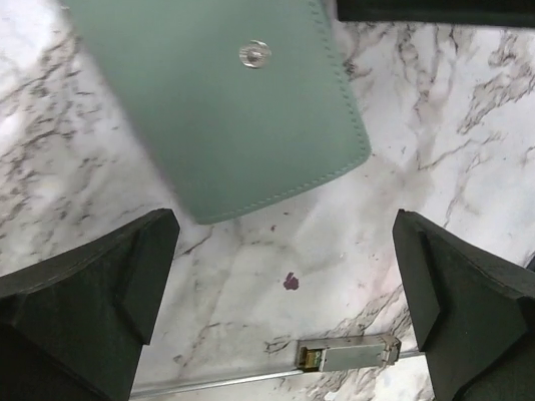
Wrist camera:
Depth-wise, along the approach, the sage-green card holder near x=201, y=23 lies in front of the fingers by four centimetres.
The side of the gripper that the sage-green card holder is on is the left.
